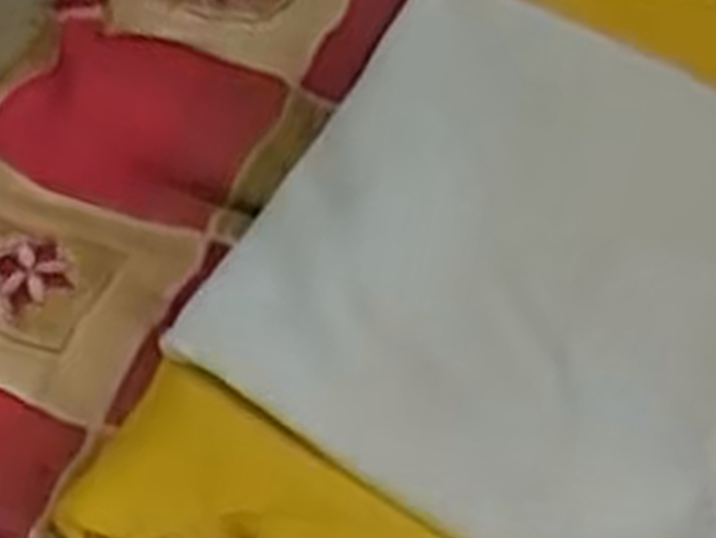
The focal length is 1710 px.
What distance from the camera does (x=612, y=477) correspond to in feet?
1.859

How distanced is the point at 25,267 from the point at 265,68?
14.0 cm

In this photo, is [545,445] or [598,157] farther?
[598,157]

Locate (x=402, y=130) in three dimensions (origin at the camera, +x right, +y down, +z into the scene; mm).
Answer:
(17, -53, 659)

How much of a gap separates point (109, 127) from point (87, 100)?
16 mm

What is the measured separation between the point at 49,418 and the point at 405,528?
14.7cm

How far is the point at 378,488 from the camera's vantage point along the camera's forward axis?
0.567 m

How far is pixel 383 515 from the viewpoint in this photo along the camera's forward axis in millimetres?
559

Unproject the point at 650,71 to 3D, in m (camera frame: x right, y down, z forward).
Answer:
(0.114, -0.077, 0.671)

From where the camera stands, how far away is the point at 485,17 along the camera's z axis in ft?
2.237

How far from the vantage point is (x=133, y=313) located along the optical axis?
0.647m

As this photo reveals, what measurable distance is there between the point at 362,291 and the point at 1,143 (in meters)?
0.181

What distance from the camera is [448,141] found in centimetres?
65.7

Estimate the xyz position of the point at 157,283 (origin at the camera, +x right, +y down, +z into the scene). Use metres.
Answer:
(-0.077, 0.006, 0.661)

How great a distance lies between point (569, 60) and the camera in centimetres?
67.1

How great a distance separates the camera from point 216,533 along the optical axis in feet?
1.836

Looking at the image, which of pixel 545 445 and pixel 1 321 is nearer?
pixel 545 445

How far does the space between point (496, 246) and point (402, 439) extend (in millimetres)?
92

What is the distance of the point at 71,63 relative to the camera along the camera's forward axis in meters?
0.721

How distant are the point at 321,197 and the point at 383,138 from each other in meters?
0.034
